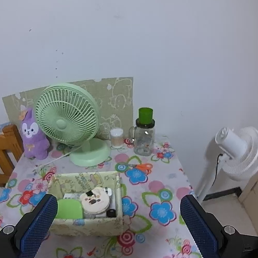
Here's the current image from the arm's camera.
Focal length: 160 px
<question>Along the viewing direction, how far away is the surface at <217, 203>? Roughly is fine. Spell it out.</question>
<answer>One hundred nineteen centimetres.</answer>
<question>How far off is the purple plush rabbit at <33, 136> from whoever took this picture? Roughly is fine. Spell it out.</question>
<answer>Fifty-nine centimetres.</answer>
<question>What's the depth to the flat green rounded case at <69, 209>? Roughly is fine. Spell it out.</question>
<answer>Thirty-five centimetres.</answer>
